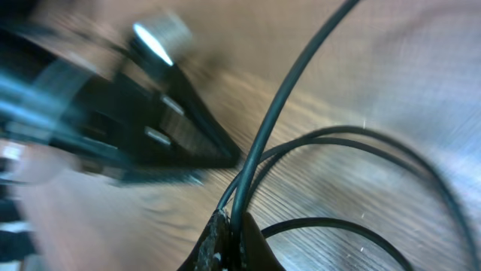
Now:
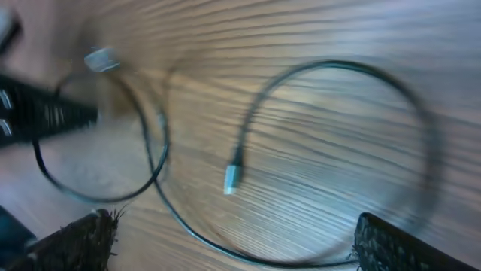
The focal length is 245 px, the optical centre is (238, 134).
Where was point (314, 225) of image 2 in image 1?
out of view
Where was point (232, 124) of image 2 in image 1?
out of view
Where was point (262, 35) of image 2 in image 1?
out of view
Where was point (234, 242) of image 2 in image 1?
out of view
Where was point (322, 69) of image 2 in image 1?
out of view
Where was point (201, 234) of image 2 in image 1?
out of view
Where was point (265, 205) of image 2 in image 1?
out of view
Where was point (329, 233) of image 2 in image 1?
out of view
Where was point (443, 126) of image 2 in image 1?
out of view
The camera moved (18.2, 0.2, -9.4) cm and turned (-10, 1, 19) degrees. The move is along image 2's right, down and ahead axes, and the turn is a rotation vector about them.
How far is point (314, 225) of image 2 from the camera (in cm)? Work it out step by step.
In image 1: out of view, so can't triangulate
Depth by eye ≈ 19.7 cm
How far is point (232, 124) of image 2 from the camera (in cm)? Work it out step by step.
In image 1: out of view, so can't triangulate
Depth by eye ≈ 21.7 cm
